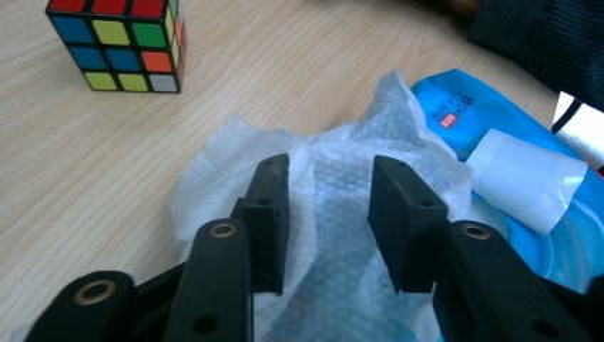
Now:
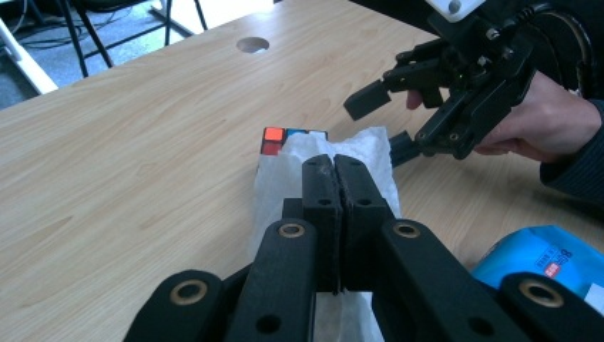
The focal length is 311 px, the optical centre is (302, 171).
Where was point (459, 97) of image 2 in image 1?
out of view
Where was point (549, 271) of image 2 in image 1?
[444, 122]
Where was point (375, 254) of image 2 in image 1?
on the gripper
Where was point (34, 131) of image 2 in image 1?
out of view
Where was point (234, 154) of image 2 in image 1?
hidden
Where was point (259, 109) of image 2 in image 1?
out of view
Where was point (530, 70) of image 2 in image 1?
moved
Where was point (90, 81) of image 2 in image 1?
out of view
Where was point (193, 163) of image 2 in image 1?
out of view
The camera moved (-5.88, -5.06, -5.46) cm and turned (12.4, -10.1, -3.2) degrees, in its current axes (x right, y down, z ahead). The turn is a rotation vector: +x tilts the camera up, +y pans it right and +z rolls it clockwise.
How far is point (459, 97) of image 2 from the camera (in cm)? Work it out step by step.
In image 1: out of view, so can't triangulate
Estimated depth ≈ 21.8 cm
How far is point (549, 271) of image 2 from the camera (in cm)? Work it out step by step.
In image 1: (444, 122)
Lens distortion: small
Without the rotation = (444, 122) rotated by (-12.4, 10.1, 3.2) degrees = (516, 199)
Parallax in y = 199 - 271 = -72 px
Pixels from centre = 199 - 171 = 28 px
Depth = (focal length · move down - pixels from centre · move ahead) / parallax = (311 · (-5.06) - 28 · (-5.46)) / (-72) = (-1573.66 - (-152.88)) / (-72) = -1420.78 / (-72) = 19.7 cm
